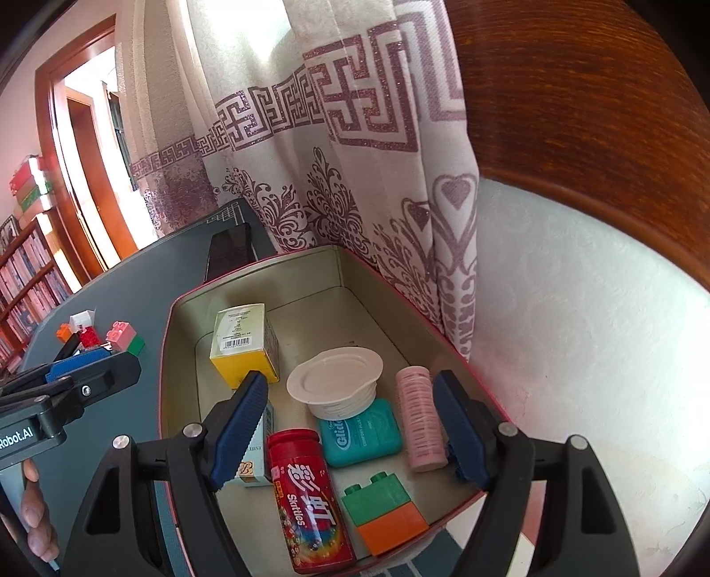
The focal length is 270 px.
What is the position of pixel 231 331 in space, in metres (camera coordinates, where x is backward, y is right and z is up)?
(-0.199, -0.092, -0.021)

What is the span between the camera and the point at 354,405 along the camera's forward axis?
6.42 inches

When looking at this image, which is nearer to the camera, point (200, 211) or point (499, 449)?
point (499, 449)

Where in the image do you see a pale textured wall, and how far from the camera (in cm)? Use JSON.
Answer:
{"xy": [577, 311], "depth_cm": 7.9}

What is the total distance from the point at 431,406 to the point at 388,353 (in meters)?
0.074

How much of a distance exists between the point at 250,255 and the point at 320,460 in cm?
30.9

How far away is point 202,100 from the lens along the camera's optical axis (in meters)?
0.314

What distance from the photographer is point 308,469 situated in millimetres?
134

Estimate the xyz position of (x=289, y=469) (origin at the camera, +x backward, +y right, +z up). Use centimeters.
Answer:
(-13.2, -3.4, -9.4)

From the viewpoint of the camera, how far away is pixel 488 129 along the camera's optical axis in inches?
2.82

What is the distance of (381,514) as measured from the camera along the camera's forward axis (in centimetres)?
10.7

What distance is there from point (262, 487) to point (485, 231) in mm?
201

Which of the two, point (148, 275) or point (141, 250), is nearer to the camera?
point (148, 275)

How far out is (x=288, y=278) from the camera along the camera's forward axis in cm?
27.4

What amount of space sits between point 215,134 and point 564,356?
0.512 m

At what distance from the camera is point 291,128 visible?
21.5cm

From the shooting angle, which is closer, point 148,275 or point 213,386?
point 213,386

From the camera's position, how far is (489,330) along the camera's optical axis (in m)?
0.133

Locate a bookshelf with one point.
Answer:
(27, 275)
